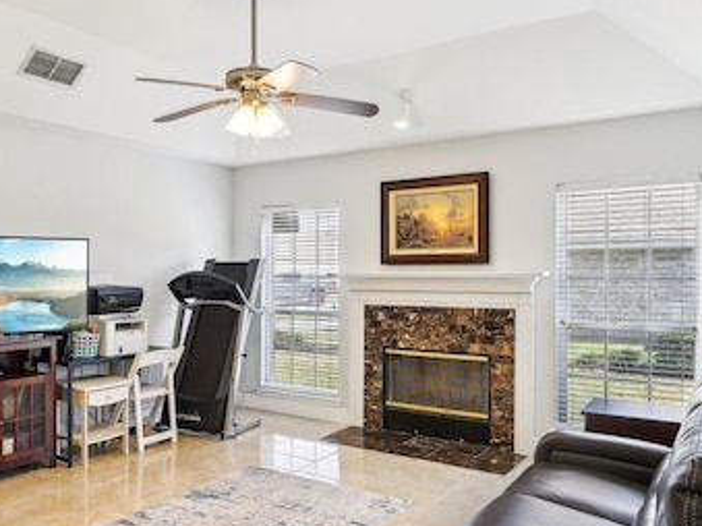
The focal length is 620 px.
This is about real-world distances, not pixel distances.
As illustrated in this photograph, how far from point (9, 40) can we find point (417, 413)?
4.29m

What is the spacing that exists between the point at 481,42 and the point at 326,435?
11.3ft

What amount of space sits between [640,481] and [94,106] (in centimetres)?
437

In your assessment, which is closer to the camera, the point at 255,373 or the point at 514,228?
the point at 514,228

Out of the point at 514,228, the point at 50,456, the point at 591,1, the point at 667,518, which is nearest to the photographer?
the point at 667,518

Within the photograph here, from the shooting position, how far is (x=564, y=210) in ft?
16.7

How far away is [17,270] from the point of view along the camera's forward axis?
174 inches

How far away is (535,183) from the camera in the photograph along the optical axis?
17.0ft

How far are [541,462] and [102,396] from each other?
3.18 m

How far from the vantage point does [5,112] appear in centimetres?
429

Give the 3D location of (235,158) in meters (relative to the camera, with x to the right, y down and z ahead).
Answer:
(-1.21, -1.07, 6.32)

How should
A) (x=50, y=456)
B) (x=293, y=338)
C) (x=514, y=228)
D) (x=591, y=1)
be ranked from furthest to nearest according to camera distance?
(x=293, y=338) > (x=514, y=228) > (x=50, y=456) > (x=591, y=1)

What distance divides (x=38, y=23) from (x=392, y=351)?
3.82m

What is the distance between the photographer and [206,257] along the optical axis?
649cm

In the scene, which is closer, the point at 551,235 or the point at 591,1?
the point at 591,1

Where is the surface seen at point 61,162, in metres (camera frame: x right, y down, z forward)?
(-2.42, -0.84, 5.01)

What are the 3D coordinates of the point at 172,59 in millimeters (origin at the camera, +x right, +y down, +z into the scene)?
(-1370, -1556, 4655)

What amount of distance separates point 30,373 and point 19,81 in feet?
6.89

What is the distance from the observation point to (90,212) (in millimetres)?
5251

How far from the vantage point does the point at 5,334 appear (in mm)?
4326

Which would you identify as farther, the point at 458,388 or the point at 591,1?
the point at 458,388

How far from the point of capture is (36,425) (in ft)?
14.2

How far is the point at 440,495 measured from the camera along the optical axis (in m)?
4.10
